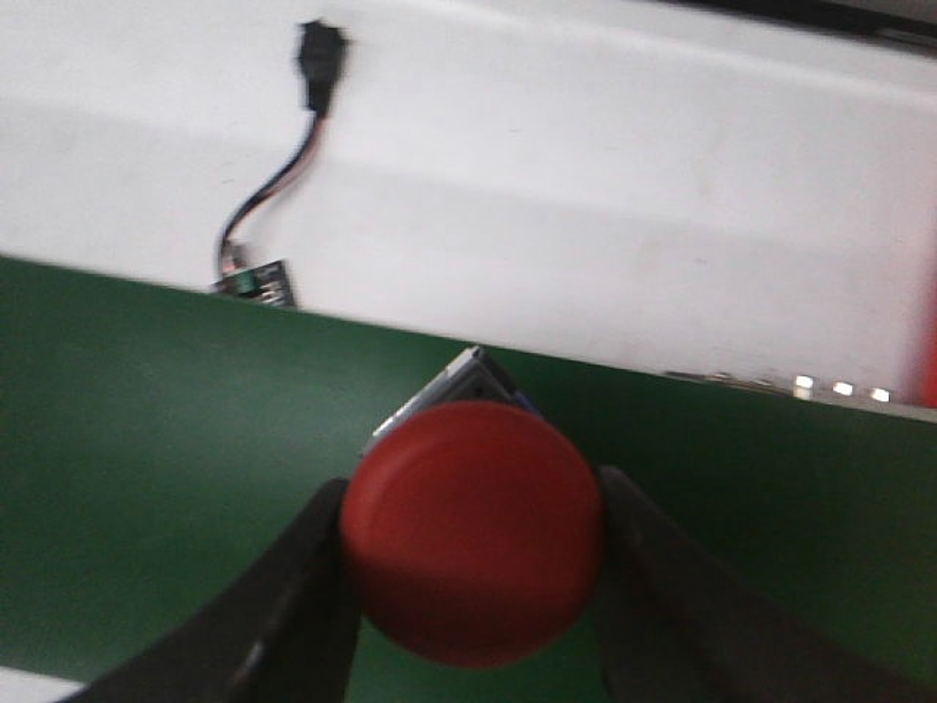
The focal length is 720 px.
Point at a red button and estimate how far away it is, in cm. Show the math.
Pixel: (473, 506)
Opposite edges: (467, 401), (476, 666)
Size in pixels = sqrt((476 - 467)^2 + (666 - 401)^2) = 265 px
Physical size: about 3.5 cm
Depth = focal length * physical size / size in pixels = 720 * 3.5 / 265 = 9.5 cm
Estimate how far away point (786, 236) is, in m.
0.336
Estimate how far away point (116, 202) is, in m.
0.345
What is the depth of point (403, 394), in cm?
26.7
